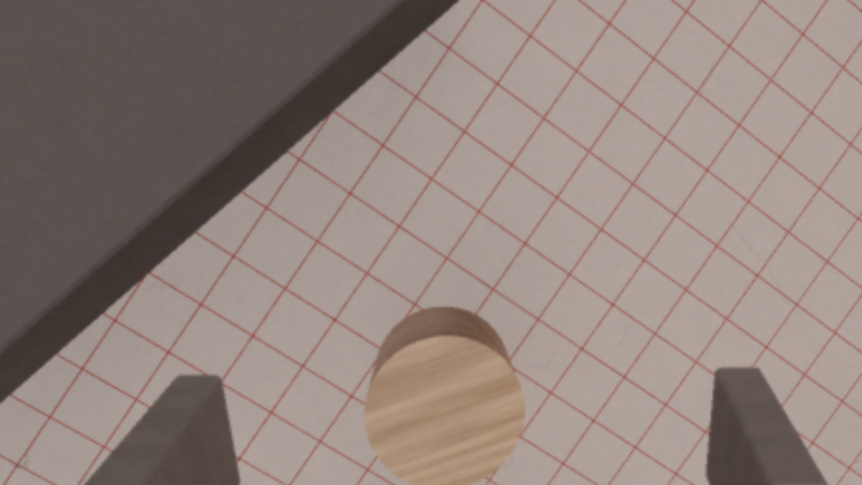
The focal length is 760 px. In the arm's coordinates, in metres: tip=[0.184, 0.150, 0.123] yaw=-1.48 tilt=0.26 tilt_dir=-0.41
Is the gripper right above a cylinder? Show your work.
Cylinder: pixel (443, 399)
Spot straight below the gripper: (463, 375)
Error right in the image ≈ -0.004 m
Error up in the image ≈ -0.005 m
Image right, in the arm's axes = (cos(yaw), sin(yaw)) = (cos(-1.48), sin(-1.48)) = (0.091, -0.996)
Image up, in the arm's axes = (-sin(yaw), cos(yaw)) = (0.996, 0.091)
Move = error right × image right + error up × image up = -0.004 × (0.091, -0.996) + (-0.005) × (0.996, 0.091) = (-0.005, 0.004) m
Target = tip + move = (0.184, 0.150) + (-0.005, 0.004) = (0.179, 0.154) m
Length of the move = √((-0.005)² + 0.004²) = 0.006 m
Lined up (within 0.02 m)? 0.006 < 0.02, so yes
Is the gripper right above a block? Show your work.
Block: pixel (138, 48)
Spot straight below the gripper: (463, 375)
Error right in the image ≈ -0.053 m
Error up in the image ≈ 0.065 m
Image right, in the arm's axes = (cos(yaw), sin(yaw)) = (cos(-1.48), sin(-1.48)) = (0.091, -0.996)
Image up, in the arm's axes = (-sin(yaw), cos(yaw)) = (0.996, 0.091)
Move = error right × image right + error up × image up = -0.053 × (0.091, -0.996) + 0.065 × (0.996, 0.091) = (0.060, 0.059) m
Target = tip + move = (0.184, 0.150) + (0.060, 0.059) = (0.244, 0.209) m
Length of the move = √(0.060² + 0.059²) = 0.084 m
Lined up (within 0.02 m)? 0.084 ≥ 0.02, so no
